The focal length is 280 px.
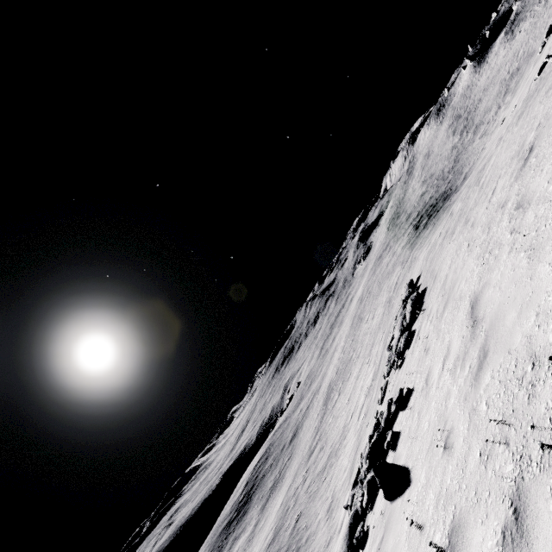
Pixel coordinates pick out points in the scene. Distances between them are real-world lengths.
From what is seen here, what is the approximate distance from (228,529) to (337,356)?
36.9 meters

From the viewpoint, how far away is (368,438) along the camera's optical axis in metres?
9.80

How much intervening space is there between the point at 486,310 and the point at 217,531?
7212cm

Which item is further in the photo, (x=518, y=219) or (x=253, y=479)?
(x=253, y=479)

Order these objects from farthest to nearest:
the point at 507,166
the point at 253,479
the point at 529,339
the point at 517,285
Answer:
the point at 253,479 → the point at 507,166 → the point at 517,285 → the point at 529,339

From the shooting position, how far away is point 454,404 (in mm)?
4340

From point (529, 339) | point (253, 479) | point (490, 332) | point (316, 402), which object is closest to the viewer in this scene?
point (529, 339)

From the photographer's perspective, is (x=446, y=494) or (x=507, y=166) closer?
(x=446, y=494)

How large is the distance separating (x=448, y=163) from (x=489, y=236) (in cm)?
6684

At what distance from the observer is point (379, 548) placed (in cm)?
503

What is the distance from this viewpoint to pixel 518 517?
2.12 metres

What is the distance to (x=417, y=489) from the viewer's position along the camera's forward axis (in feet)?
14.6

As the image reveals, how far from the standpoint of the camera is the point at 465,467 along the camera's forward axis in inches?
127

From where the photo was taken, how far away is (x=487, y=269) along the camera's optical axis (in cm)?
552

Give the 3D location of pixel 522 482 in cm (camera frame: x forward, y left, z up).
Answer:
(223, -199, -167)

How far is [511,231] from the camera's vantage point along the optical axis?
5.20m

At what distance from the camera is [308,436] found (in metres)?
40.0

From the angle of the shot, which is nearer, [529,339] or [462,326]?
[529,339]

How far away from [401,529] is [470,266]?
5.70 m

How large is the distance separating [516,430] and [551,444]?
1.75ft

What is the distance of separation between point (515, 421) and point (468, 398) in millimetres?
1391

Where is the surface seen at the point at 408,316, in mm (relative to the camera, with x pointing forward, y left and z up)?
(12414, -5955, -1843)

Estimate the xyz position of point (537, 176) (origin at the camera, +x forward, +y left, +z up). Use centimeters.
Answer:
(528, -501, 190)
